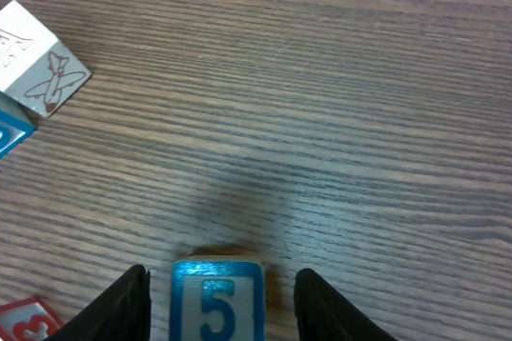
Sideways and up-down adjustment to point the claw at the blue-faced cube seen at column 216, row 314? left by 0.4cm, down by 0.9cm
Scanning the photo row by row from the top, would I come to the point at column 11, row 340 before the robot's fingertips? no
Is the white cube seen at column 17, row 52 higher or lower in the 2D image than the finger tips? higher
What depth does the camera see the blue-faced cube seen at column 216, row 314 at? about 9.5cm
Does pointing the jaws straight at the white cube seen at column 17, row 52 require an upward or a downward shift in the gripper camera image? up
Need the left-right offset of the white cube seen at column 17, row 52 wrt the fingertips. left by 8.5cm
